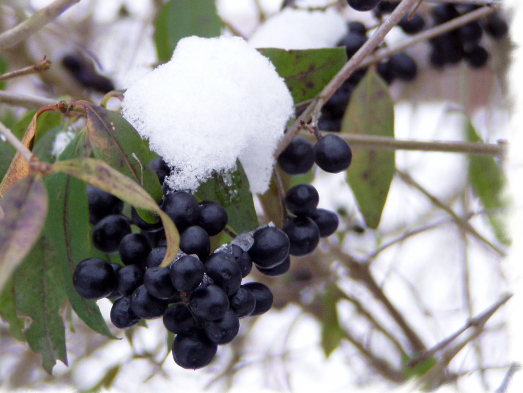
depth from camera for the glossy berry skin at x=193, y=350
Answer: 111 mm
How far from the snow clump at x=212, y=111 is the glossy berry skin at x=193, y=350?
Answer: 41 mm
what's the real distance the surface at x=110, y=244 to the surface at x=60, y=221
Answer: 11 mm
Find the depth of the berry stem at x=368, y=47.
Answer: 126 mm
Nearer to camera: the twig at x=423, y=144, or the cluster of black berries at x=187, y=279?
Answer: the cluster of black berries
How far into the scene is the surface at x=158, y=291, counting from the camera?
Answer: 108 mm
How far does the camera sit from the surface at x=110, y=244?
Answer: 125 mm
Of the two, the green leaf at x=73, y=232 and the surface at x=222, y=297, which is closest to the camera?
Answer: the surface at x=222, y=297
